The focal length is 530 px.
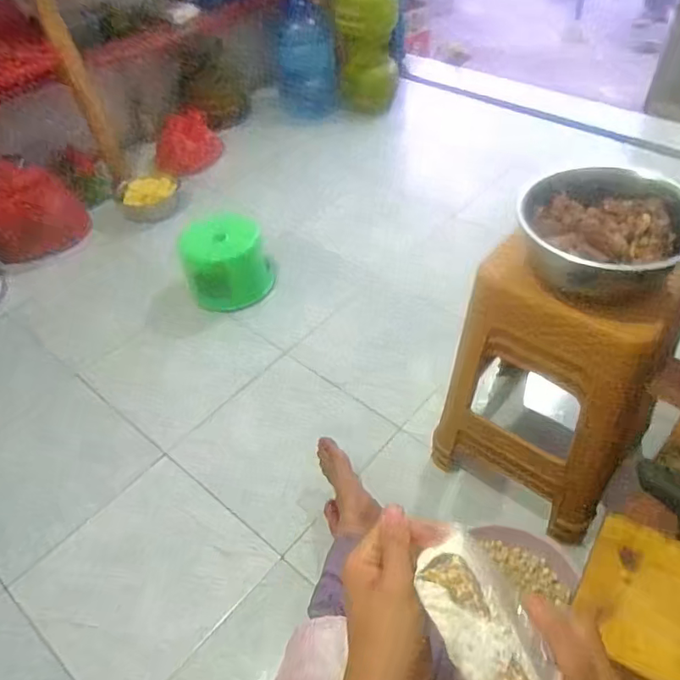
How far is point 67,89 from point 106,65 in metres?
0.175

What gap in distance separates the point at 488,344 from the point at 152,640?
0.827 meters

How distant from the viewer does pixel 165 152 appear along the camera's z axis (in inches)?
80.37

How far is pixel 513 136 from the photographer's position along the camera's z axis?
2638 mm

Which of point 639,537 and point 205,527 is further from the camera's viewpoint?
point 205,527

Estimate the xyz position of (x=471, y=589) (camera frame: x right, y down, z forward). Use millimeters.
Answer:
(71, 132, 261)

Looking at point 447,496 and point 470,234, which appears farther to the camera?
point 470,234

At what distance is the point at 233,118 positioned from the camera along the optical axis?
2506 mm

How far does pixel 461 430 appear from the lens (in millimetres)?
1020

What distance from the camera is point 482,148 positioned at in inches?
103.53

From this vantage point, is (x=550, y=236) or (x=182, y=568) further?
(x=182, y=568)

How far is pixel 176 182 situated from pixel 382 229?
780 millimetres

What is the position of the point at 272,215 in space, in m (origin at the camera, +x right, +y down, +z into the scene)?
(-0.238, -0.462, 2.132)

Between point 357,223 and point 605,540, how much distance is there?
169.7 centimetres

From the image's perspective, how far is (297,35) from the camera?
244.1cm

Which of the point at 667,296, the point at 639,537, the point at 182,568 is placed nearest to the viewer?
the point at 639,537

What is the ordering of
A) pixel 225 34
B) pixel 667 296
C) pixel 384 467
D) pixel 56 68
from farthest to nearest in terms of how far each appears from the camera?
pixel 225 34 > pixel 56 68 > pixel 384 467 > pixel 667 296

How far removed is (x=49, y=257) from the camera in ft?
6.402

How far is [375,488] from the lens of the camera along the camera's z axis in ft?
3.798

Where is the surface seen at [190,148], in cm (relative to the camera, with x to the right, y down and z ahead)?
(-53.0, -69.2, 210.8)

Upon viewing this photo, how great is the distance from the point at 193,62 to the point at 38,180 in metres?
0.830

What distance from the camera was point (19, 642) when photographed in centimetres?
89.3

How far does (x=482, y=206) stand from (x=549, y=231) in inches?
62.67
